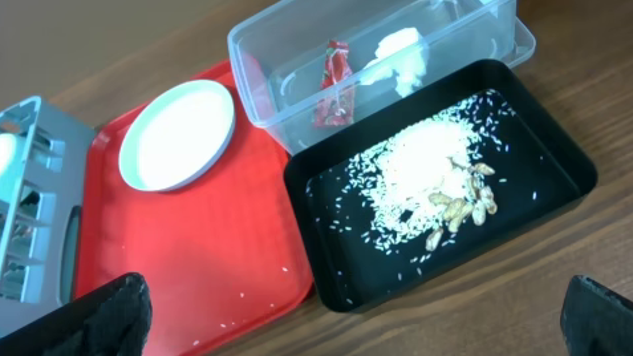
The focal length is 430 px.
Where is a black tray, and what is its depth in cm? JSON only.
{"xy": [543, 178], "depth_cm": 41.3}
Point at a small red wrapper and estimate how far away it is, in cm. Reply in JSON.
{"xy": [335, 109], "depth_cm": 45.8}
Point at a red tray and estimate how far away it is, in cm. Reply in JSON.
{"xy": [207, 237], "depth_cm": 50.5}
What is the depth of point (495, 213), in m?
0.41
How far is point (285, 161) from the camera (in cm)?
52.8
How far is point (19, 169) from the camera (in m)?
0.54
